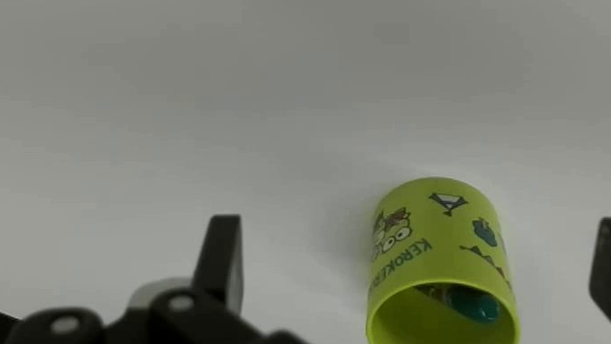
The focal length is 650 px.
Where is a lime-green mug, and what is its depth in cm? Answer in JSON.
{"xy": [440, 340], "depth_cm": 40.2}
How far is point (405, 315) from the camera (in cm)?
41.7
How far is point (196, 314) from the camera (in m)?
0.112
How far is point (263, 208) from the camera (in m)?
0.453
